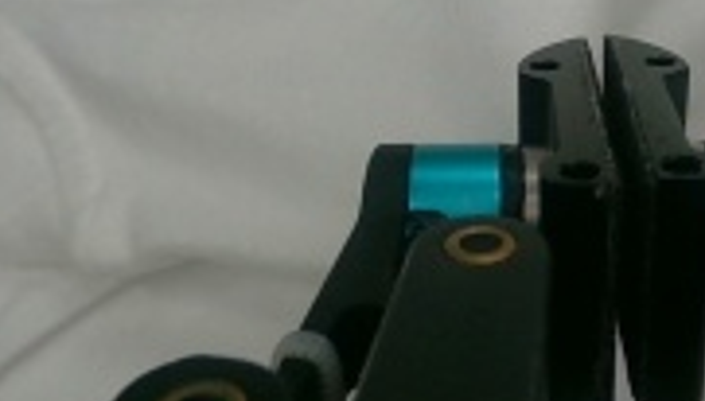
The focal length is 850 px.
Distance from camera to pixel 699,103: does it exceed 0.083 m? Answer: Yes.
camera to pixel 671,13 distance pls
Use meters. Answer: Approximately 0.137 m.
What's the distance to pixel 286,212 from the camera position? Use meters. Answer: Approximately 0.146 m.
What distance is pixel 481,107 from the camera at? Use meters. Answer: Approximately 0.137 m.
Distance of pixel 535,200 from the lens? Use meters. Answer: Approximately 0.087 m.
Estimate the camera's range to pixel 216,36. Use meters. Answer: Approximately 0.169 m.
